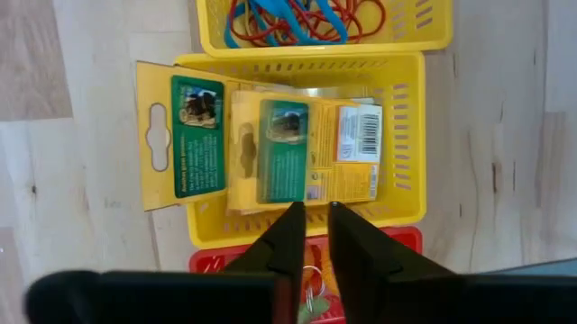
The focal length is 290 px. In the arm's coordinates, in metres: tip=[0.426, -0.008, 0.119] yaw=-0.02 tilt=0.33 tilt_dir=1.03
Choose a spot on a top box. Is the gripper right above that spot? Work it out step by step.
Top box: pixel (302, 154)
Where the gripper would land: (285, 184)
Offset right in the picture ≈ 0.012 m
Offset up in the picture ≈ 0.019 m
Picture right, in the arm's axes = (cos(yaw), sin(yaw)) = (cos(-0.02), sin(-0.02)) = (1.000, -0.020)
Picture up, in the arm's axes = (-sin(yaw), cos(yaw)) = (0.020, 1.000)
Move = offset right · picture right + offset up · picture up = 0.012 · (1.000, -0.020) + 0.019 · (0.020, 1.000) = (0.012, 0.019) m
New position = tip + move = (0.426, -0.008) + (0.012, 0.019) = (0.438, 0.011) m
Distance to move = √(0.012² + 0.019²) = 0.022 m
Lined up (within 0.02 m)? 0.022 ≥ 0.02, so no
